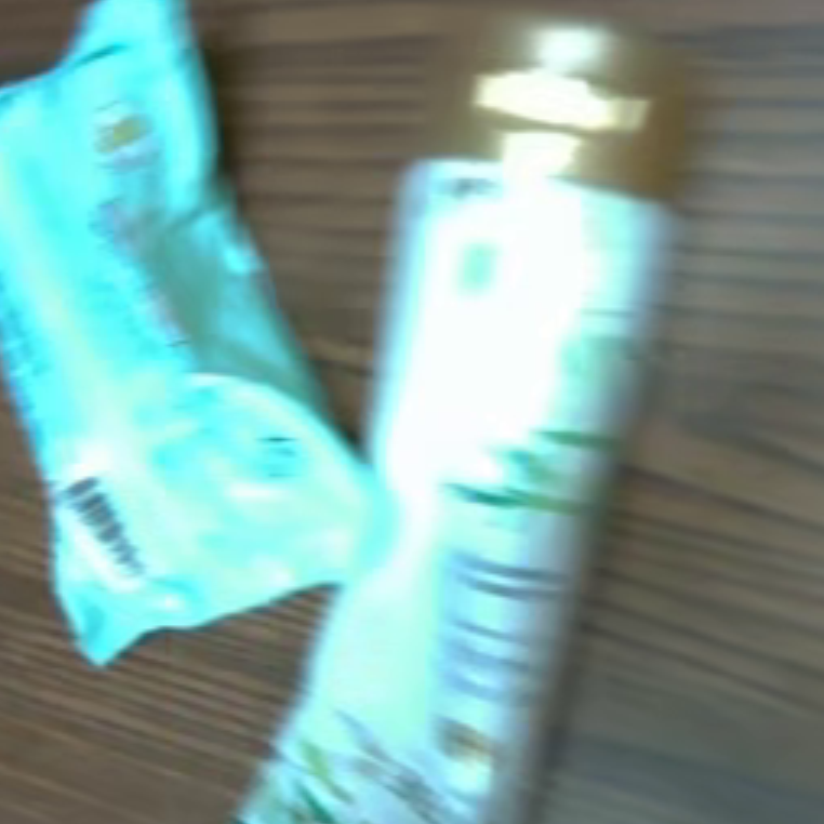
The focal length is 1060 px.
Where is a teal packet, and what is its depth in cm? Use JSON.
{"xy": [50, 186], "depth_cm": 21.4}
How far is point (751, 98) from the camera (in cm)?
21.6
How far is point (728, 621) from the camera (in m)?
0.227
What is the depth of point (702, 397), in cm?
22.3
